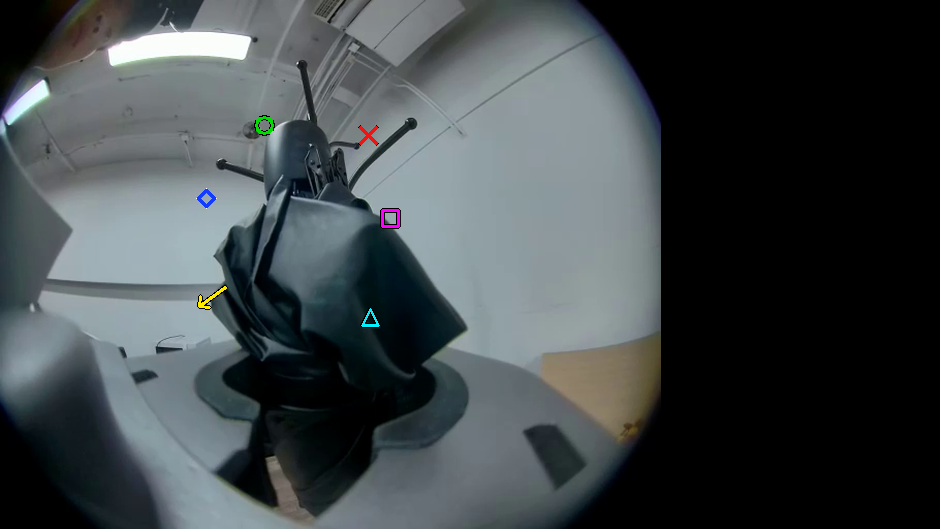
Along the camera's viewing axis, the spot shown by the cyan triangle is 0.04m out.
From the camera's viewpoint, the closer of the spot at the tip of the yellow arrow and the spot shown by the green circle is the spot at the tip of the yellow arrow.
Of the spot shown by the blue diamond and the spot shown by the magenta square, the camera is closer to the spot shown by the magenta square.
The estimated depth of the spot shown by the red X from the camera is 1.27m.
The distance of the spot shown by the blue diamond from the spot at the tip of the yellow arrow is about 1.17m.
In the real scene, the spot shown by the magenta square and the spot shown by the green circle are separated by 1.82m, point to point.
